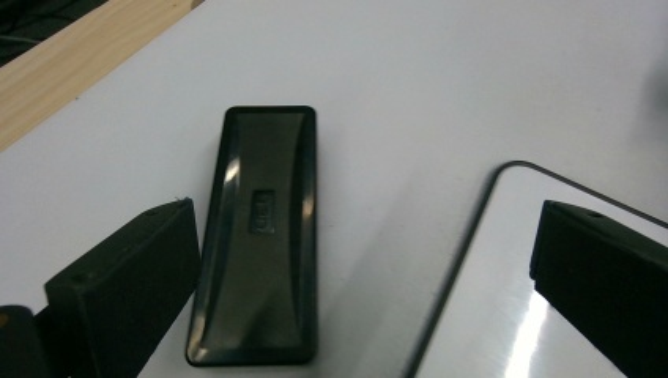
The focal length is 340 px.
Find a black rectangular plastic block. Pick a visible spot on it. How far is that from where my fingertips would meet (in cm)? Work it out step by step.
Where the fingertips would meet: pixel (363, 211), depth ≈ 11.4 cm
Black rectangular plastic block: pixel (254, 326), depth ≈ 13.6 cm
Ahead = object depth − fingertip depth = 13.6 − 11.4 = 2.2 cm
Right of the fingertips ≈ -4.1 cm
Down from the fingertips ≈ 4.7 cm
Straight-line distance = √(ahead² + right² + down²) = √(2.2² + (-4.1)² + 4.7²) = 6.6 cm
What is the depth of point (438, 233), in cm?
18.3
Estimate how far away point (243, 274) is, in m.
0.14
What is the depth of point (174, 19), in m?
0.26
